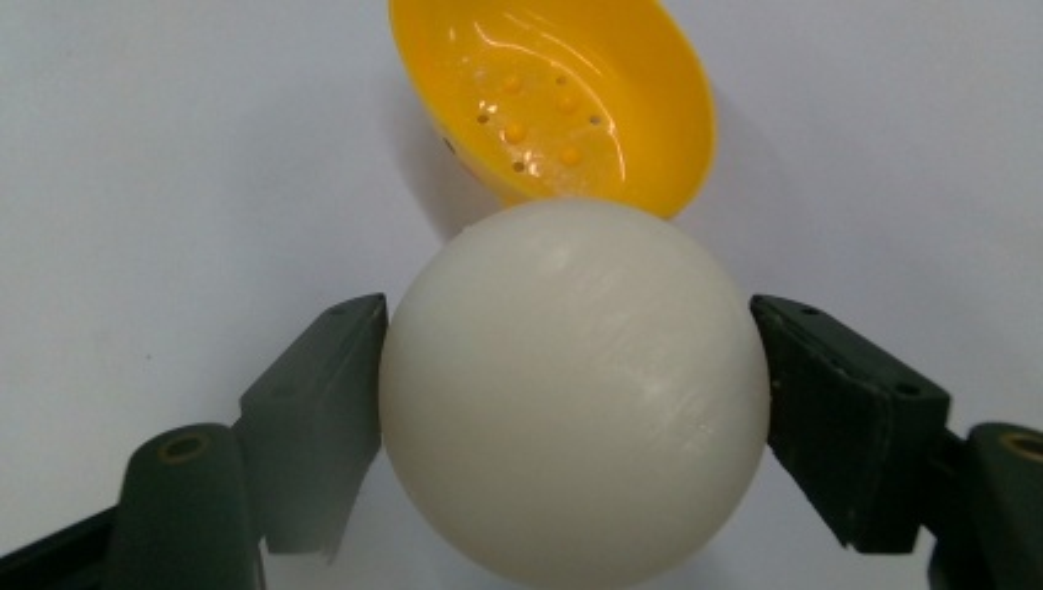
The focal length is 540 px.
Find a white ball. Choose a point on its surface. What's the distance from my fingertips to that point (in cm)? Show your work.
Where the fingertips would meet: pixel (562, 325), depth ≈ 11.2 cm
White ball: pixel (574, 369), depth ≈ 7.4 cm
Ahead = object depth - fingertip depth = 7.4 - 11.2 = -3.8 cm
Right of the fingertips ≈ -0.1 cm
Down from the fingertips ≈ 0.4 cm
Straight-line distance = sqrt(ahead^2 + right^2 + down^2) = sqrt((-3.8)^2 + (-0.1)^2 + 0.4^2) = 3.8 cm
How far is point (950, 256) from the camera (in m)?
0.181
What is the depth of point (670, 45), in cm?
16.2
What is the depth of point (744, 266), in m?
0.185
